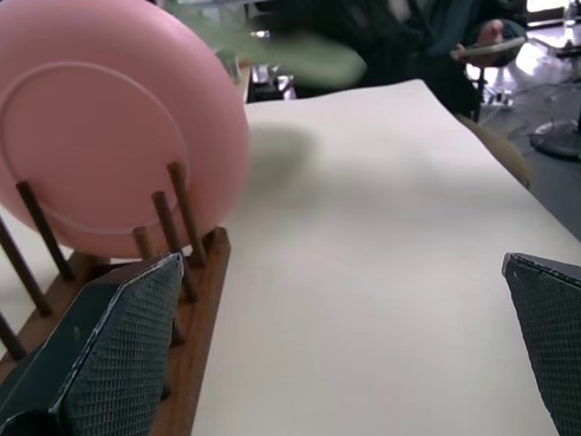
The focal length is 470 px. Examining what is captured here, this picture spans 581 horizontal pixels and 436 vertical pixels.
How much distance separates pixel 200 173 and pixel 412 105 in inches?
14.90

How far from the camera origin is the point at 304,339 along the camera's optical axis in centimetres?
27.4

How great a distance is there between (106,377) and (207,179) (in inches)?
9.79

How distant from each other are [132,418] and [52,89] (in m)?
0.255

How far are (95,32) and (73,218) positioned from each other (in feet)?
0.422

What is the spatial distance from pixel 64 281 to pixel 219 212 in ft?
0.393

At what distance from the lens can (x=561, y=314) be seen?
77mm

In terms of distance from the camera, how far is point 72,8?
0.254 meters

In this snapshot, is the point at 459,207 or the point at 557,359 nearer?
the point at 557,359

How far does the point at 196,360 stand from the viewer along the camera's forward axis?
257 mm

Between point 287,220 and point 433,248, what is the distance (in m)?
0.124

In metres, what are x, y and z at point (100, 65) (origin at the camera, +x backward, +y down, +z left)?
(-0.267, -0.087, 0.108)

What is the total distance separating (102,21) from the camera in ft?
0.847

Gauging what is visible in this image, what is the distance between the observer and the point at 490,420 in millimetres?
212

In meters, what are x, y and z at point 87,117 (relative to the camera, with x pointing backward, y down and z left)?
(-0.285, -0.061, 0.123)

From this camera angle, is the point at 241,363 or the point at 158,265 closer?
the point at 158,265

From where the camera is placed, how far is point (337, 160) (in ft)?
1.586

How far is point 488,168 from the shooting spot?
0.425 meters

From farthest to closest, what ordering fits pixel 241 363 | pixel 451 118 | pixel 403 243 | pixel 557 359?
1. pixel 451 118
2. pixel 403 243
3. pixel 241 363
4. pixel 557 359

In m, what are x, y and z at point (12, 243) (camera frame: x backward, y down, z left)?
(-0.280, 0.016, 0.167)

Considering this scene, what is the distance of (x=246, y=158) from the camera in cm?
32.2

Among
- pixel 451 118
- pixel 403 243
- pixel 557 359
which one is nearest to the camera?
pixel 557 359

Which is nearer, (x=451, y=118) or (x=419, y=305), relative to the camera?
(x=419, y=305)
